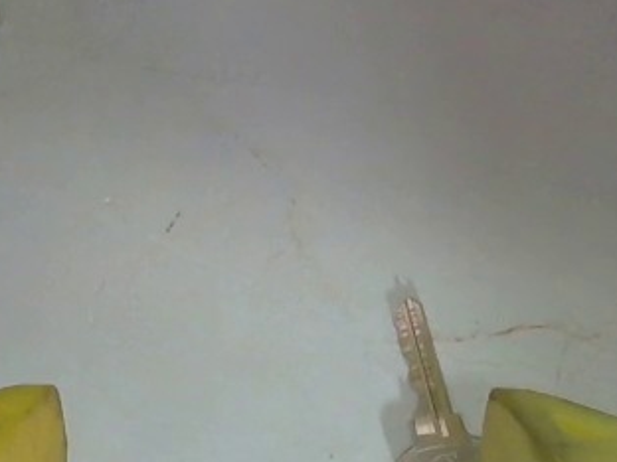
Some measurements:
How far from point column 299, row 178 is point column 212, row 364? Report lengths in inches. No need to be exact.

2 inches.

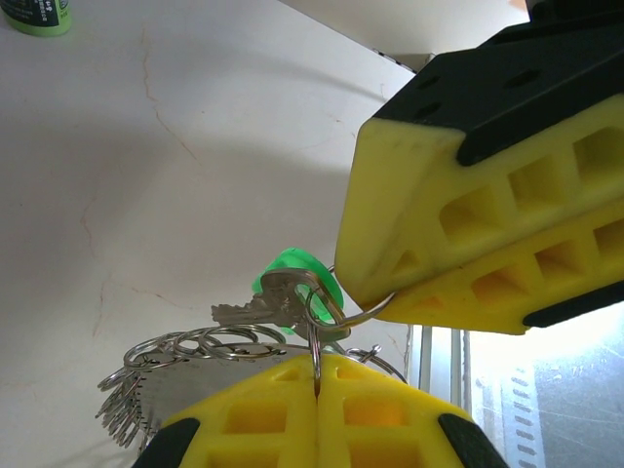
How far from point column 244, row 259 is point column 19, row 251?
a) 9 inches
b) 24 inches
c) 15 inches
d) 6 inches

d

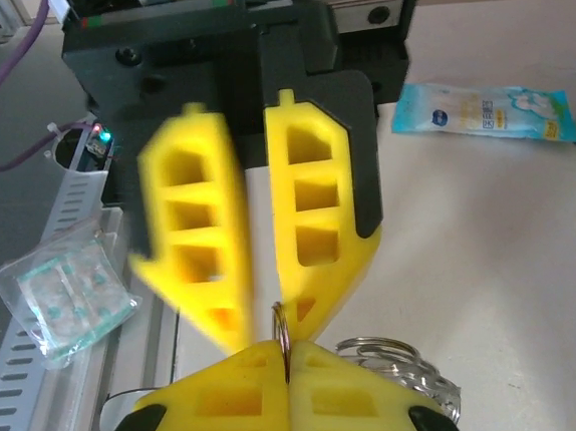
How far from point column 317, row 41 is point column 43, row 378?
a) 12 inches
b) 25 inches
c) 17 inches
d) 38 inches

a

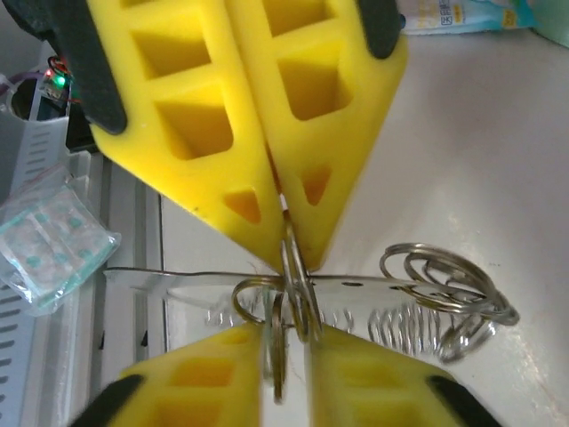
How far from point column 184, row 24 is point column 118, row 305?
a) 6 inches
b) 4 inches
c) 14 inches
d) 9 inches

d

